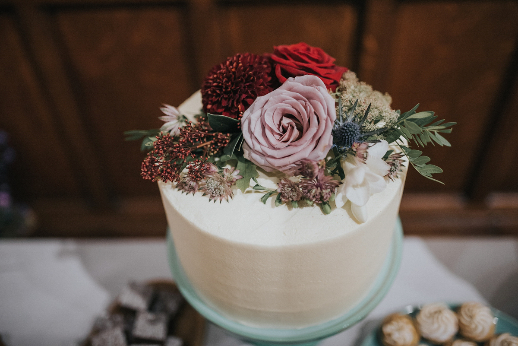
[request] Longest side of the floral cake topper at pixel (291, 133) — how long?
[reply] 25.2 cm
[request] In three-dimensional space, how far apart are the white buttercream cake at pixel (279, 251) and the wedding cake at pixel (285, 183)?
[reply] 5.1 cm
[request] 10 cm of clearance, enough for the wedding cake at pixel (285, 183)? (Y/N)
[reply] N
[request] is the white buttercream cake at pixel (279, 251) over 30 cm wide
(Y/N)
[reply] N
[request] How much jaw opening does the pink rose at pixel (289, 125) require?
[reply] 7.5 cm
